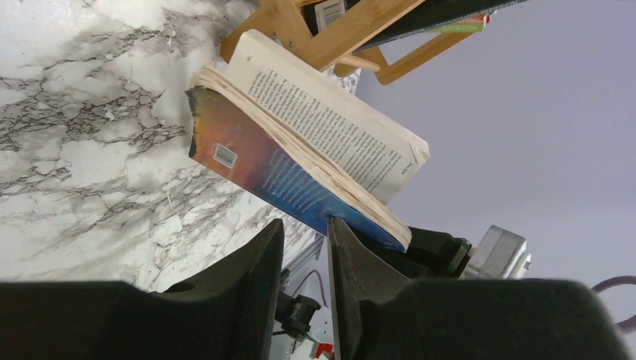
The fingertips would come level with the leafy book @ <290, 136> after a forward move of 0.099 meters.
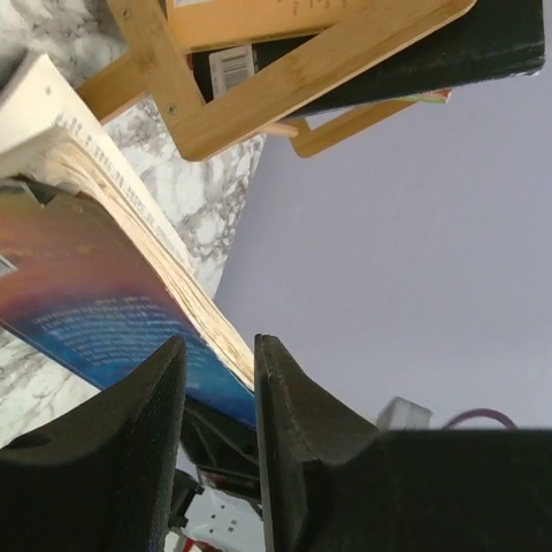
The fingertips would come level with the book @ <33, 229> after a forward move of 0.073 meters.
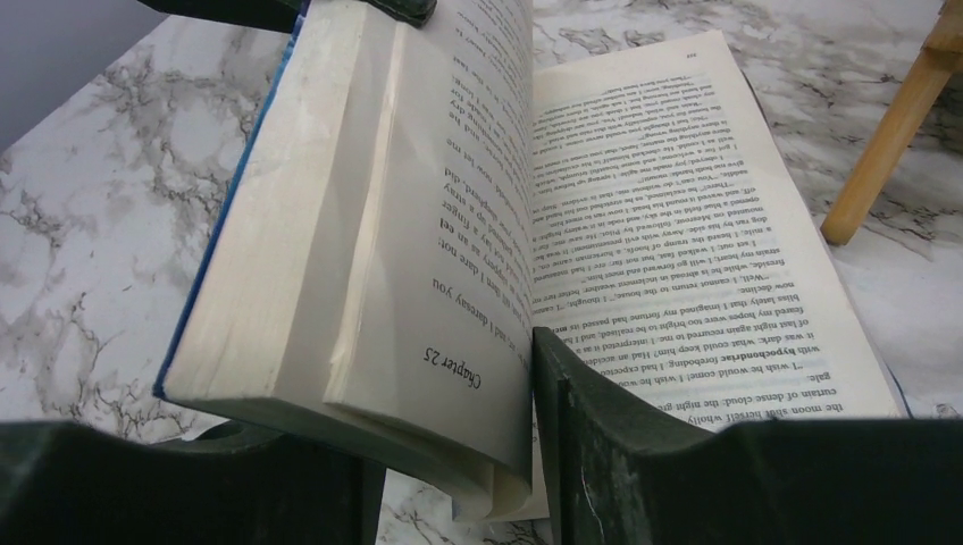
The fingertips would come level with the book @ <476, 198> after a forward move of 0.008 meters.
